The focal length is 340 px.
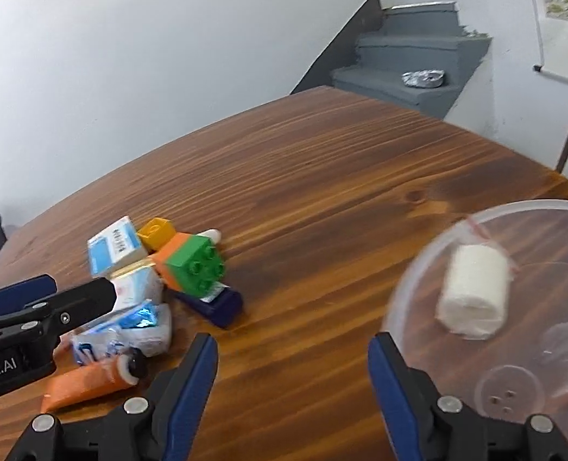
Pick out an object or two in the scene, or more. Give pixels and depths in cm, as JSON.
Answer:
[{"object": "white roll", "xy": [475, 300], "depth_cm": 14.2}]

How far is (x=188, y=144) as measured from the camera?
0.693 m

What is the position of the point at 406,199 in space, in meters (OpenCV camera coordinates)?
(0.111, -0.029, 0.287)

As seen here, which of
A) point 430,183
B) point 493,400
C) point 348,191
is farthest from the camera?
point 348,191

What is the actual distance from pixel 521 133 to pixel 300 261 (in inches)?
53.44

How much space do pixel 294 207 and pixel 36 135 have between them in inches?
81.50

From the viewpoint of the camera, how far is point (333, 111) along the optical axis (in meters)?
0.579

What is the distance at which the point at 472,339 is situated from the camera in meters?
0.156

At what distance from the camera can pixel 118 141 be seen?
1776mm

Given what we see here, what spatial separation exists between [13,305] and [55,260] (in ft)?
1.143

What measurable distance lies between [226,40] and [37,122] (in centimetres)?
123.8

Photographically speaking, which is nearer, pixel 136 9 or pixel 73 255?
pixel 73 255

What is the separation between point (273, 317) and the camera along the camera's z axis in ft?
0.725

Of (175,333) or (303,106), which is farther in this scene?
(303,106)

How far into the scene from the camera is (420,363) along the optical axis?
0.519 feet

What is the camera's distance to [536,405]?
111 mm

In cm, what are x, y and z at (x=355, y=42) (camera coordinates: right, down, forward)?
(43.6, -119.3, 182.4)

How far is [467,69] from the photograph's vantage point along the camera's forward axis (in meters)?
1.105
